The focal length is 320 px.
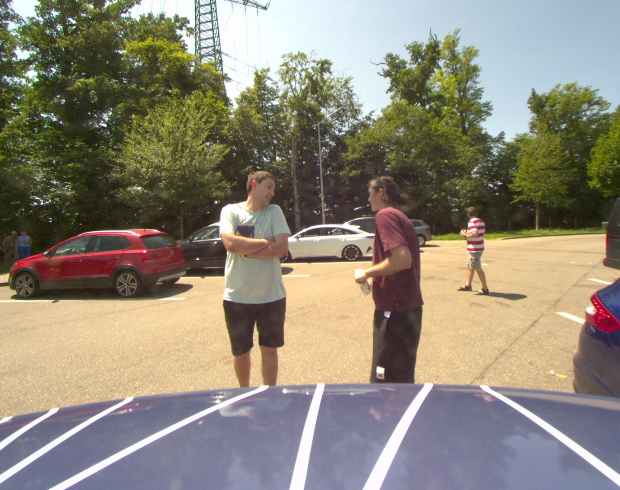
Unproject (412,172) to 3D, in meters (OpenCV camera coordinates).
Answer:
(10.29, -7.30, 31.03)

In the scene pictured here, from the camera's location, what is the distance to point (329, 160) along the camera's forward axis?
26756mm

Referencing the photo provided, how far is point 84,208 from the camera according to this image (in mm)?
19664

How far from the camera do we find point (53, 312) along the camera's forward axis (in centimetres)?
680

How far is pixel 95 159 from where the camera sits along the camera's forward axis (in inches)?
824

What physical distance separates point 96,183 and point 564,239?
30.8 m

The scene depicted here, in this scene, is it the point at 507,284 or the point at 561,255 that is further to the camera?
the point at 561,255

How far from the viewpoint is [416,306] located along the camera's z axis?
1.74 metres

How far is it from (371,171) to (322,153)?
5862mm

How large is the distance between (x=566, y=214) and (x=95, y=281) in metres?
43.7

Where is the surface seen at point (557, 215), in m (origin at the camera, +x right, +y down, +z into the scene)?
(28.06, -3.34, 34.78)

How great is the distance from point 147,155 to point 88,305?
11.3 m

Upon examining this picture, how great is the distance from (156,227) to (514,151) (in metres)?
36.1

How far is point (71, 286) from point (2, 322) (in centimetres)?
121

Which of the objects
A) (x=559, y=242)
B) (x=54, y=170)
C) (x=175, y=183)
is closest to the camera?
(x=175, y=183)

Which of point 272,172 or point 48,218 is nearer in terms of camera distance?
point 48,218

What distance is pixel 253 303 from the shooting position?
2.28m

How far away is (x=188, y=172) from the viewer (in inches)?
616

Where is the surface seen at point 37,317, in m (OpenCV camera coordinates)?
(-5.23, 1.37, 6.48)

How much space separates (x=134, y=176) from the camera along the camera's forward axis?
15.9m

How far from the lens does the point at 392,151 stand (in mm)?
29790

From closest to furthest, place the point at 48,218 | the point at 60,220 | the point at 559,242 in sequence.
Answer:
the point at 559,242 → the point at 48,218 → the point at 60,220
